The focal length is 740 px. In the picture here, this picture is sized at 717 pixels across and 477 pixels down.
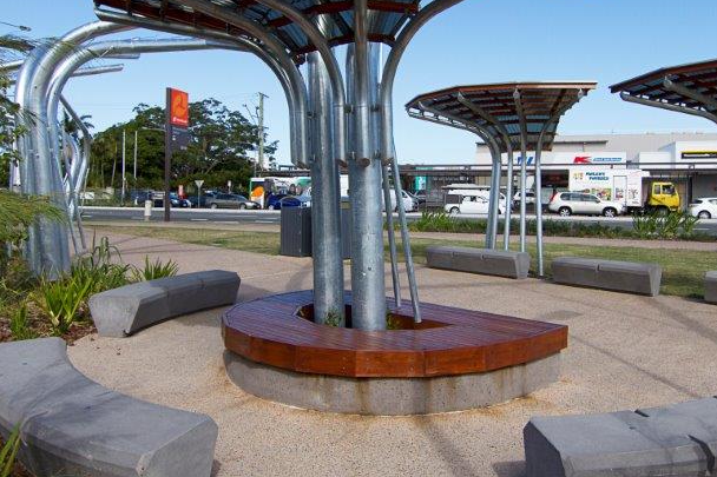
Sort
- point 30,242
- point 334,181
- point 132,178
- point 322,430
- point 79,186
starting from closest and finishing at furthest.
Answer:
point 322,430 → point 334,181 → point 30,242 → point 79,186 → point 132,178

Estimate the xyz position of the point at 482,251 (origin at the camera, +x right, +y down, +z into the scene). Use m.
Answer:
(2.23, 0.22, 13.19)

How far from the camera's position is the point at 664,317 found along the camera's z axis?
9040 mm

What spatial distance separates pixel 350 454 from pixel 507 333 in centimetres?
182

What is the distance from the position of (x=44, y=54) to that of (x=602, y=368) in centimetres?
853

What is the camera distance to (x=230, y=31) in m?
7.52

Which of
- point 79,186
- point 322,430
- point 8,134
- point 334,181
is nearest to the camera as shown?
point 322,430

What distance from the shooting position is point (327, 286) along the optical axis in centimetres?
675

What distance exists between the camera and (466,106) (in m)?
13.3

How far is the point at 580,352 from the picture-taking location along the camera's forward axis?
7158 mm

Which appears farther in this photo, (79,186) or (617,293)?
(79,186)

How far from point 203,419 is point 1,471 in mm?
917

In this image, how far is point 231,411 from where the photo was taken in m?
5.42

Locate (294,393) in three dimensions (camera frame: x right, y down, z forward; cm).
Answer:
(-46, 112, 549)

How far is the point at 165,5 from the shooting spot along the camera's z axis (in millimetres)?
6847

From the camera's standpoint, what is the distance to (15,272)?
944cm

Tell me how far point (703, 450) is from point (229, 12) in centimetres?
467

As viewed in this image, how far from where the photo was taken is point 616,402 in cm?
562

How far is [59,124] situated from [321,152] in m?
7.28

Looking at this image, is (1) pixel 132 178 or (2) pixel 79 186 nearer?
(2) pixel 79 186

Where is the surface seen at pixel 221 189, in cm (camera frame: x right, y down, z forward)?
(-1268, -466, 6913)

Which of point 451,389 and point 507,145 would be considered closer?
point 451,389

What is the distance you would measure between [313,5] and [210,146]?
6465 cm
